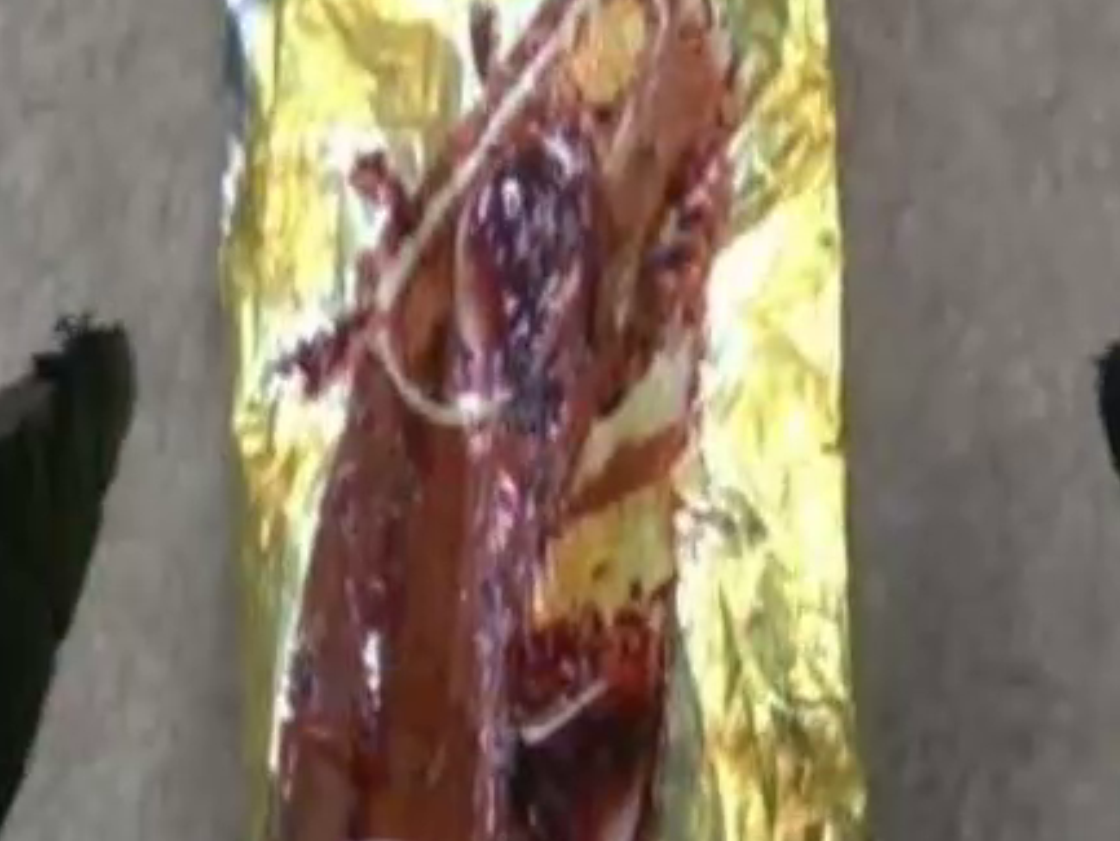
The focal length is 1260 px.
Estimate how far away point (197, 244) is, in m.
0.153
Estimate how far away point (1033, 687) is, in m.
0.136
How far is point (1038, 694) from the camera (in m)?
0.136
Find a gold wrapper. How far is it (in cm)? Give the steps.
Position in the image: (539, 273)
Edges: (236, 337), (838, 317)
Size in pixels = √((838 − 236)² + (337 − 317)²) = 602 px
Actual size ≈ 6.5 cm
Distance = focal length × actual size / size in pixels = 1260 × 6.5 / 602 = 13.6 cm
